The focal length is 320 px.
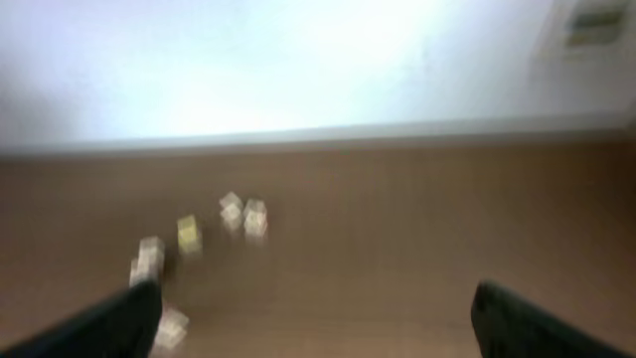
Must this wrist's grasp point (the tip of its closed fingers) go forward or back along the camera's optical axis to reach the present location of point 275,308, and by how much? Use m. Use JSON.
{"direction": "forward", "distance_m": 0.390}

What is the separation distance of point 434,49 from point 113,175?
0.720 meters

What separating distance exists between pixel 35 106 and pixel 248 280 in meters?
0.639

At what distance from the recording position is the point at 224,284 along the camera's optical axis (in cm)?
51.8

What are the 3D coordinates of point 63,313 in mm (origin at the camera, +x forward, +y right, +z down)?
(509, -402, 217)

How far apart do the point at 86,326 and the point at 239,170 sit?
0.641 metres

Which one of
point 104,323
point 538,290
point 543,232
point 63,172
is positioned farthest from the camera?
point 63,172

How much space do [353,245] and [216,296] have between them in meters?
0.236

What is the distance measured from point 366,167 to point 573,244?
1.205 feet

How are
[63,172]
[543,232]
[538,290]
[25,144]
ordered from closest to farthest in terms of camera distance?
[538,290]
[543,232]
[63,172]
[25,144]

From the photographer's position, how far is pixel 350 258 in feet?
1.739

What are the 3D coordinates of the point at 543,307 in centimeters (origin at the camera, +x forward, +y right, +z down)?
(45.0, 32.2, 18.3)

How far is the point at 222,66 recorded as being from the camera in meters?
0.619

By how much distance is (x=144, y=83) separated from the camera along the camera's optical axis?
25.78 inches

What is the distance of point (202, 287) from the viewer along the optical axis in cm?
51.9

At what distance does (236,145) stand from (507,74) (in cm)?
57.8

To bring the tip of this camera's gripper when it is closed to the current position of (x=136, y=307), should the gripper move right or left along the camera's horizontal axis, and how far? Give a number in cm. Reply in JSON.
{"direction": "left", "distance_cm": 4.5}

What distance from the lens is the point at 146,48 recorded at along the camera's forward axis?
0.601 metres

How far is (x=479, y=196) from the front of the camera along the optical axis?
58.9cm

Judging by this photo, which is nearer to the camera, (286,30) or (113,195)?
(286,30)

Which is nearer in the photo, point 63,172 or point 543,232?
point 543,232

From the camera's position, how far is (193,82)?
0.647m

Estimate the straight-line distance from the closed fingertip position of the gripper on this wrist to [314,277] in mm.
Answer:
436

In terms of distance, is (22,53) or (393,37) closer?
(393,37)

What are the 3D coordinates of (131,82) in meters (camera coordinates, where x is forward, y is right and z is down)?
(0.655, -0.375, -0.196)

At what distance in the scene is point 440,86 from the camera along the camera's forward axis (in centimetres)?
62.8

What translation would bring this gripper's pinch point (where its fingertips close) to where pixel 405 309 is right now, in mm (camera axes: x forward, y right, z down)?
(371, 132, 157)
